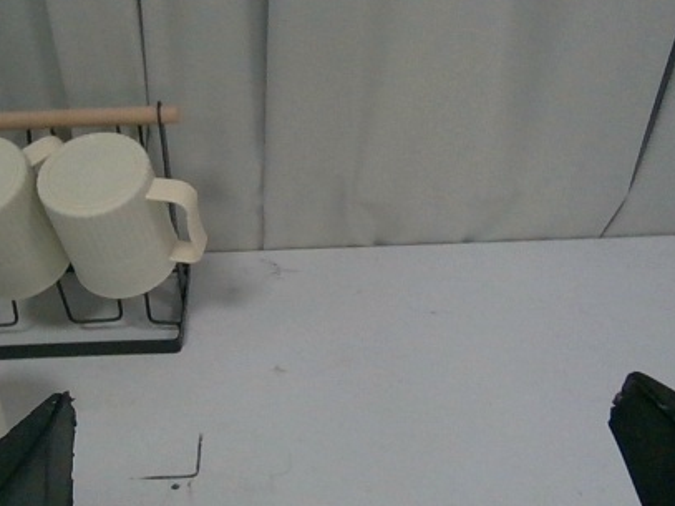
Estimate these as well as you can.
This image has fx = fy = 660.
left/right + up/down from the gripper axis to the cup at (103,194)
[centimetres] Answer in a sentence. The in-plane displacement from the gripper axis to the cup at (103,194) amounts to 11.2 cm left and 11.2 cm down.
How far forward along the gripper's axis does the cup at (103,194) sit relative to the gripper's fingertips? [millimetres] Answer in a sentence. The forward distance from the fingertips along the tool axis to the cup at (103,194) is 307 mm.
